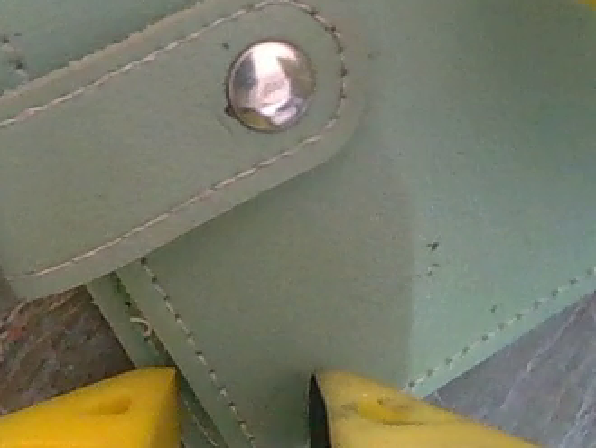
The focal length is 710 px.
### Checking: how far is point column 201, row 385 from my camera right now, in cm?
The distance from the camera to point column 201, row 385 is 9.2 centimetres.

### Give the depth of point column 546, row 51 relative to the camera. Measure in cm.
Point column 546, row 51 has a depth from the camera of 9.4 centimetres.

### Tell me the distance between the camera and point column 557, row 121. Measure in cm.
Point column 557, row 121 has a depth from the camera of 9.8 centimetres.

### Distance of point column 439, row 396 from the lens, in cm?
Point column 439, row 396 is at a depth of 11.6 centimetres.

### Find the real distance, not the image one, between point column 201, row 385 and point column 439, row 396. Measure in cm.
Point column 439, row 396 lies at a distance from point column 201, row 385 of about 4.2 centimetres.

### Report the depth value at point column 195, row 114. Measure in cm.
The distance from the camera to point column 195, row 114 comes out to 7.6 centimetres.

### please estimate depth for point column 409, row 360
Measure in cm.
Point column 409, row 360 has a depth from the camera of 10.1 centimetres.

